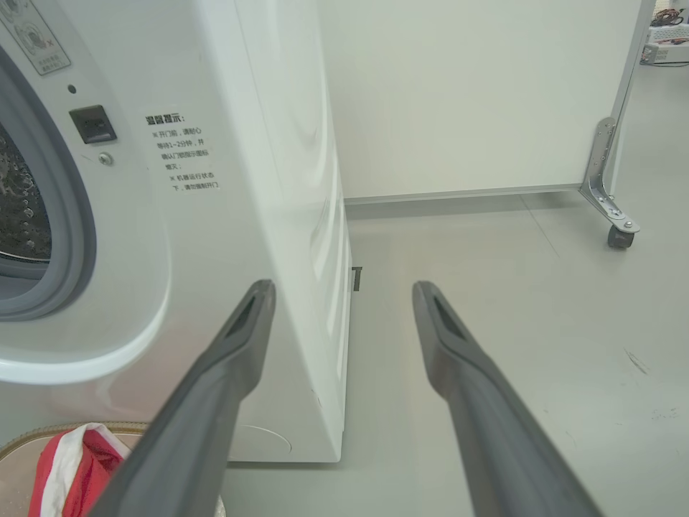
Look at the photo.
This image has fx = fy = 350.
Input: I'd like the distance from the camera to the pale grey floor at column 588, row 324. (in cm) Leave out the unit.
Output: 64.7
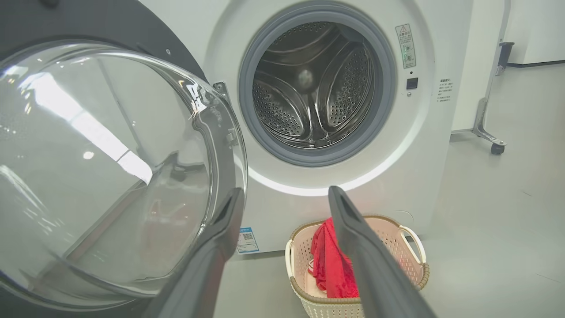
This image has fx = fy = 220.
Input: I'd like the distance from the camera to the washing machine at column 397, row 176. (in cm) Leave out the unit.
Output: 56.3
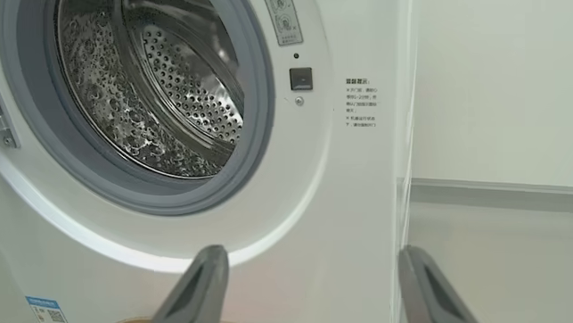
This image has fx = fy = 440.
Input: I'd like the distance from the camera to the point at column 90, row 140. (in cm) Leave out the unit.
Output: 63.3
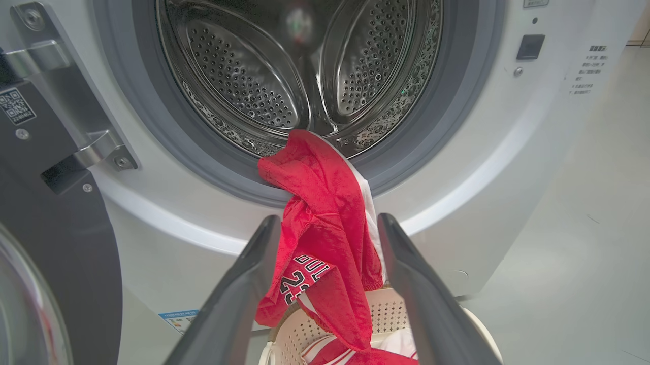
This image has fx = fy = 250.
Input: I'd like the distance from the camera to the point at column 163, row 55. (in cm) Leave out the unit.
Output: 22.3
